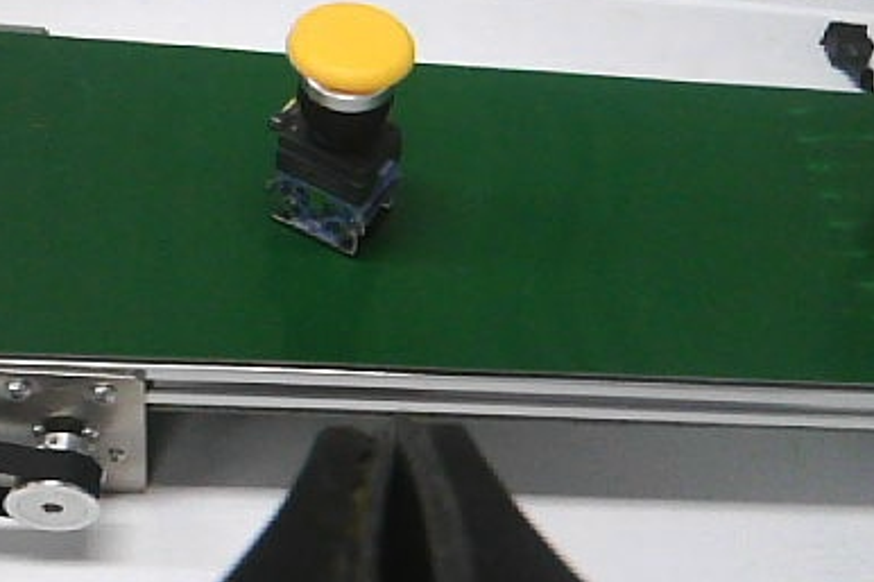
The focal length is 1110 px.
| gripper opening for the yellow button @ 347,46 | 1.4 in. |
| depth reading for the yellow button @ 347,46 | 12.7 in. |
